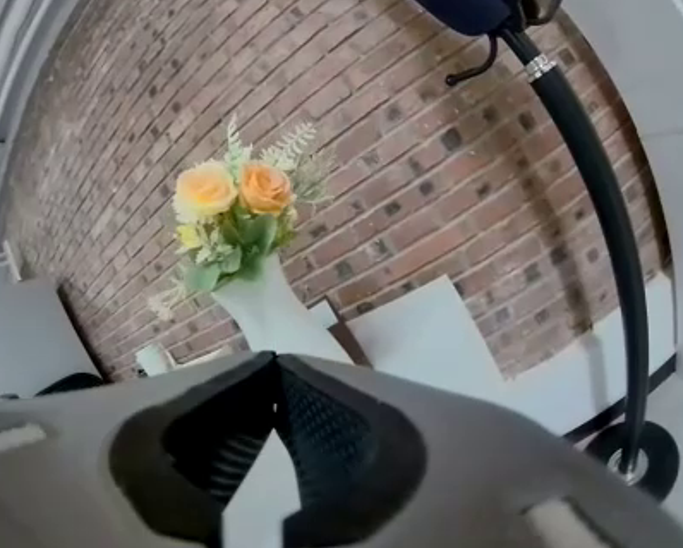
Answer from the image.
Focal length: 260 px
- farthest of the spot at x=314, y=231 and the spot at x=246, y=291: spot at x=314, y=231
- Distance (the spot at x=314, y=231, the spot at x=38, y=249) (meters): 1.824
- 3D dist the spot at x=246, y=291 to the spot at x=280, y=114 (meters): 0.541
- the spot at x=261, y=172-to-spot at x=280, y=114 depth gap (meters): 0.398
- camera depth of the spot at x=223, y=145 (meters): 0.605
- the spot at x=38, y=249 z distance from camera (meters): 0.926
